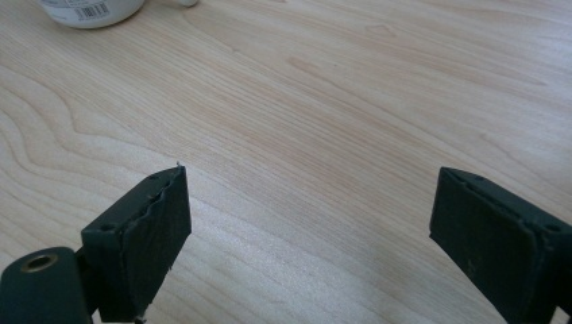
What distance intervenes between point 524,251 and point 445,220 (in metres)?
0.025

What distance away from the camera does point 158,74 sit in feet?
0.592

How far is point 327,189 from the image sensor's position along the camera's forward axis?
14.0 cm

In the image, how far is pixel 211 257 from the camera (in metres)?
0.124

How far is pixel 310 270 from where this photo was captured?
121 millimetres

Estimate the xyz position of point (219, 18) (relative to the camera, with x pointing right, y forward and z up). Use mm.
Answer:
(-48, 210, 103)

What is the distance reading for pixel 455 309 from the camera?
4.46 inches

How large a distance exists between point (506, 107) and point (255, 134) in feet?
0.468

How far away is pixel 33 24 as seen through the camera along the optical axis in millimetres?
208

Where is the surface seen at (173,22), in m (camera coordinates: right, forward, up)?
(-0.080, 0.208, 0.099)

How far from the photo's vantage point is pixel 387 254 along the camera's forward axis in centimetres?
12.4

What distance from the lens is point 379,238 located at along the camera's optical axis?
12.7 cm

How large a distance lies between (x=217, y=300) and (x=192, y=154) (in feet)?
0.234

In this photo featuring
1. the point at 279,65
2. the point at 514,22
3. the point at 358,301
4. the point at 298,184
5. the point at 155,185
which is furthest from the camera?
the point at 514,22

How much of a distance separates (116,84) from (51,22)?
0.091m

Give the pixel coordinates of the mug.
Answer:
(92, 12)

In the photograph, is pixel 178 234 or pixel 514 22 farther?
pixel 514 22

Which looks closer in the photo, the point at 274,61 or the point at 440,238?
the point at 440,238
